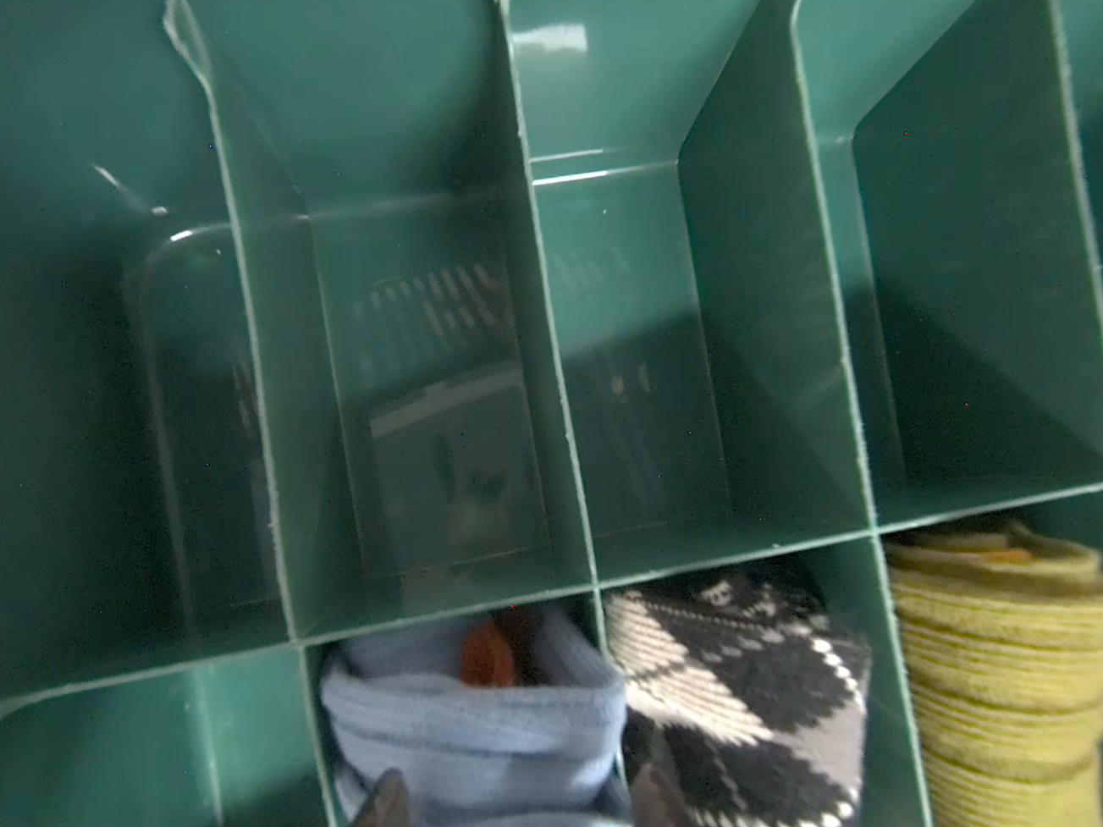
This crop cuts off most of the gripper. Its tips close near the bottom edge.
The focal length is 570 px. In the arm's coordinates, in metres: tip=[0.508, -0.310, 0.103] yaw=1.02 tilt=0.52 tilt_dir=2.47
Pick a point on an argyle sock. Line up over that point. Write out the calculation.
Argyle sock: at (747, 707)
Where the gripper would land: (508, 780)
Offset right in the image ≈ 0.043 m
Offset up in the image ≈ 0.011 m
Image right, in the arm's axes = (cos(yaw), sin(yaw)) = (cos(1.02), sin(1.02)) = (0.523, 0.852)
Image up, in the arm's axes = (-sin(yaw), cos(yaw)) = (-0.852, 0.523)
Move = offset right × image right + offset up × image up = 0.043 × (0.523, 0.852) + 0.011 × (-0.852, 0.523) = (0.013, 0.042) m
Target = tip + move = (0.508, -0.310) + (0.013, 0.042) = (0.521, -0.268) m
Length of the move = √(0.013² + 0.042²) = 0.044 m
Lined up already (within 0.02 m)? 0.044 ≥ 0.02, so no
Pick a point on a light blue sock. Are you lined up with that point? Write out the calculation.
Light blue sock: at (482, 741)
Where the gripper would land: (508, 780)
Offset right in the image ≈ -0.004 m
Offset up in the image ≈ 0.007 m
Image right, in the arm's axes = (cos(yaw), sin(yaw)) = (cos(1.02), sin(1.02)) = (0.523, 0.852)
Image up, in the arm's axes = (-sin(yaw), cos(yaw)) = (-0.852, 0.523)
Move = offset right × image right + offset up × image up = -0.004 × (0.523, 0.852) + 0.007 × (-0.852, 0.523) = (-0.008, 0.000) m
Target = tip + move = (0.508, -0.310) + (-0.008, 0.000) = (0.500, -0.310) m
Length of the move = √((-0.008)² + 0.000²) = 0.008 m
Lined up (within 0.02 m)? 0.008 < 0.02, so yes
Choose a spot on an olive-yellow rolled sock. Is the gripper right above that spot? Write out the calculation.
Olive-yellow rolled sock: at (1002, 680)
Where the gripper would land: (508, 780)
Offset right in the image ≈ 0.095 m
Offset up in the image ≈ 0.015 m
Image right, in the arm's axes = (cos(yaw), sin(yaw)) = (cos(1.02), sin(1.02)) = (0.523, 0.852)
Image up, in the arm's axes = (-sin(yaw), cos(yaw)) = (-0.852, 0.523)
Move = offset right × image right + offset up × image up = 0.095 × (0.523, 0.852) + 0.015 × (-0.852, 0.523) = (0.037, 0.089) m
Target = tip + move = (0.508, -0.310) + (0.037, 0.089) = (0.545, -0.221) m
Length of the move = √(0.037² + 0.089²) = 0.096 m
Lined up (within 0.02 m)? 0.096 ≥ 0.02, so no
